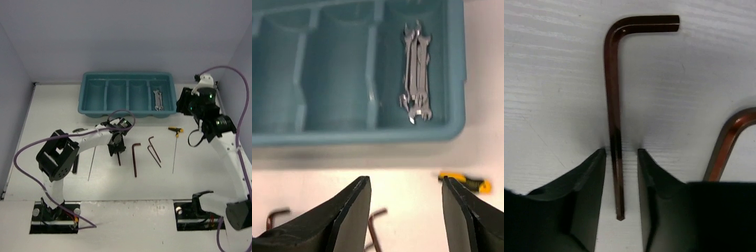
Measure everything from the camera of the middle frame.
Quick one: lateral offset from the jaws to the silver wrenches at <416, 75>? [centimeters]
1.7 cm to the right
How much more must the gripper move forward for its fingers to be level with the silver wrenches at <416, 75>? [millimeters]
around 311 mm
